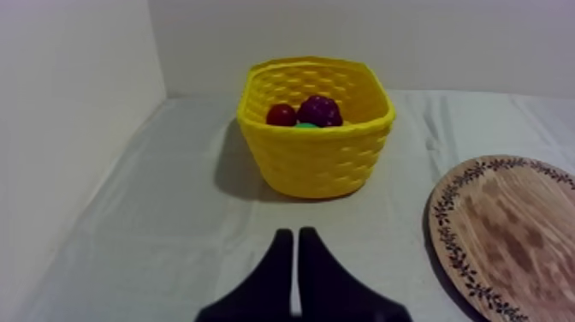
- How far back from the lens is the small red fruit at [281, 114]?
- 52.2 cm
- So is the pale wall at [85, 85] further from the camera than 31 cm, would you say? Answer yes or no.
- Yes
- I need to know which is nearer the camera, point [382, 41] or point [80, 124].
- Point [80, 124]
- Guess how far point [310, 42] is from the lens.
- 66.5 cm
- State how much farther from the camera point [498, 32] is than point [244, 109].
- 17.4 cm
